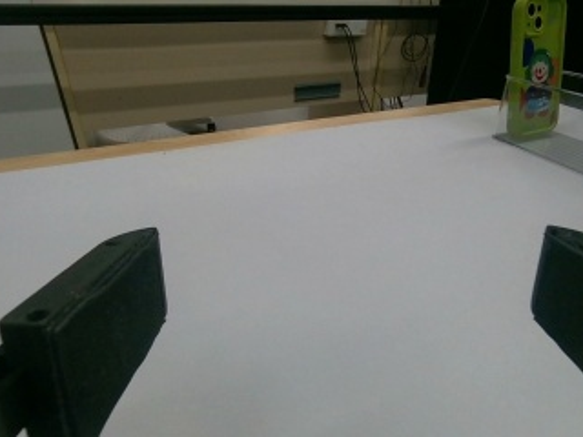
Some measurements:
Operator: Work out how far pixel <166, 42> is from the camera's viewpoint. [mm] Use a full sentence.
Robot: The z-distance from the camera to pixel <166, 42> is 1300 mm.
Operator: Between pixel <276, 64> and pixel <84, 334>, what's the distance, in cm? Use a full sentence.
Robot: The vector from pixel <276, 64> to pixel <84, 334> has a length of 154.2 cm.
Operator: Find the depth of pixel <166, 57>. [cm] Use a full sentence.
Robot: Seen from the camera, pixel <166, 57> lies at a depth of 132.4 cm.
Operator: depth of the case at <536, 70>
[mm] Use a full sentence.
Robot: The camera sees the case at <536, 70> at a depth of 436 mm.
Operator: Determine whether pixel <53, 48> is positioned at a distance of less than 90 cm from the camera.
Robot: no
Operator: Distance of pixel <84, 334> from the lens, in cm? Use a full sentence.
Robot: From the viewpoint of this photo, pixel <84, 334> is 6.4 cm away.
